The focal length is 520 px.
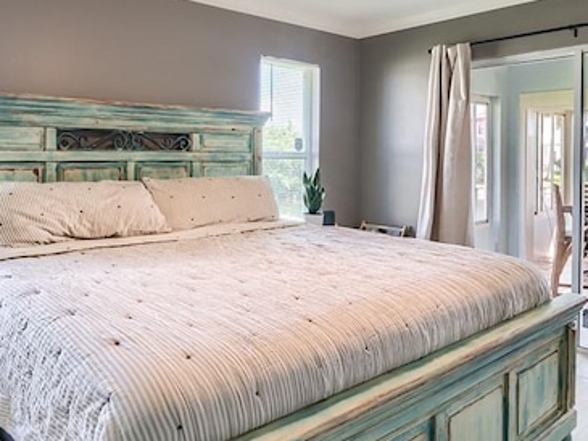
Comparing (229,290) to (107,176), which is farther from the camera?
(107,176)

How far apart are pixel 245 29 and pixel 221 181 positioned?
1372 millimetres

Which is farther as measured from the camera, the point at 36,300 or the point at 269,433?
the point at 36,300

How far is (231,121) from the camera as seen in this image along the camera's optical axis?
3.73 m

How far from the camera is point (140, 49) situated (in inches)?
133

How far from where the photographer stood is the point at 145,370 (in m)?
1.19

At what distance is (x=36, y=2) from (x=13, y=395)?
237cm

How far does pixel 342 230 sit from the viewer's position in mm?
3245

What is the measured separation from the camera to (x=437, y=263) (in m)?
2.22

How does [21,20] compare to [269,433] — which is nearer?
[269,433]

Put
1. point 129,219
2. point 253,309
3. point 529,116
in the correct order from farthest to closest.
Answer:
point 529,116 → point 129,219 → point 253,309

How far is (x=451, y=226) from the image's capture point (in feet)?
13.7

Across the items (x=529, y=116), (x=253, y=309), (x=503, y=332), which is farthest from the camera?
(x=529, y=116)

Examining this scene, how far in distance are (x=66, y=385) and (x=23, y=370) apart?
0.33m

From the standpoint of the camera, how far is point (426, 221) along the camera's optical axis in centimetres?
428

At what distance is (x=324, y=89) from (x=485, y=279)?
2.91 metres

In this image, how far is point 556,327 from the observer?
227 centimetres

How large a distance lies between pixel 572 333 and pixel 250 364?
1.71m

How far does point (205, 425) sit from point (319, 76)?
380 centimetres

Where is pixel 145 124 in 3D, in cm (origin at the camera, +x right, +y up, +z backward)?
(-97, 63, -329)

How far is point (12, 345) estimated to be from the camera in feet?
5.16

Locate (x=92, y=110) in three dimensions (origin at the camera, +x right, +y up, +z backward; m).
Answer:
(-1.21, 0.67, -3.03)

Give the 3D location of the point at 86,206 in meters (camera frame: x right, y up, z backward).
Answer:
(-1.08, 0.08, -2.67)
